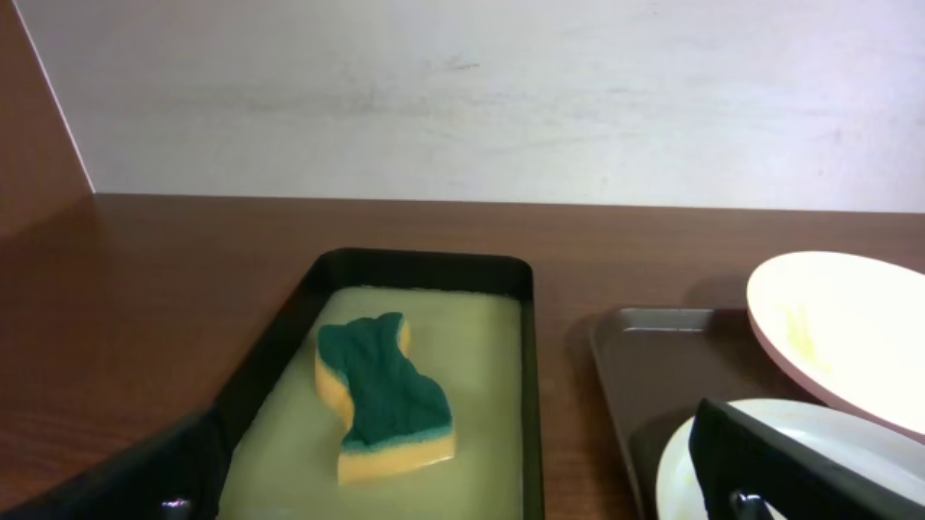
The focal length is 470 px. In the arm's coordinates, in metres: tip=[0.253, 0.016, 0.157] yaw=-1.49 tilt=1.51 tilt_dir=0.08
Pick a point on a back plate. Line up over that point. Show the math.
Back plate: pixel (847, 332)
Spot straight below the gripper: below the image
Offset right in the image ≈ 0.304 m
Offset up in the image ≈ 0.223 m
Image right, in the arm's axes = (cos(yaw), sin(yaw)) = (cos(-1.49), sin(-1.49)) = (0.081, -0.997)
Image up, in the arm's axes = (-sin(yaw), cos(yaw)) = (0.997, 0.081)
Move = offset right × image right + offset up × image up = 0.304 × (0.081, -0.997) + 0.223 × (0.997, 0.081) = (0.247, -0.285) m
Target = tip + move = (0.253, 0.016) + (0.247, -0.285) = (0.500, -0.269) m
Distance to move = √(0.247² + (-0.285)²) = 0.377 m
Already lined up (within 0.02 m)? 0.377 ≥ 0.02, so no
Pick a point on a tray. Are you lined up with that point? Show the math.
Tray: pixel (645, 377)
Spot straight below the gripper: below the image
Offset right in the image ≈ 0.134 m
Offset up in the image ≈ 0.187 m
Image right, in the arm's axes = (cos(yaw), sin(yaw)) = (cos(-1.49), sin(-1.49)) = (0.081, -0.997)
Image up, in the arm's axes = (-sin(yaw), cos(yaw)) = (0.997, 0.081)
Move = offset right × image right + offset up × image up = 0.134 × (0.081, -0.997) + 0.187 × (0.997, 0.081) = (0.197, -0.118) m
Target = tip + move = (0.253, 0.016) + (0.197, -0.118) = (0.450, -0.102) m
Distance to move = √(0.197² + (-0.118)²) = 0.230 m
Lined up (within 0.02 m)? 0.230 ≥ 0.02, so no
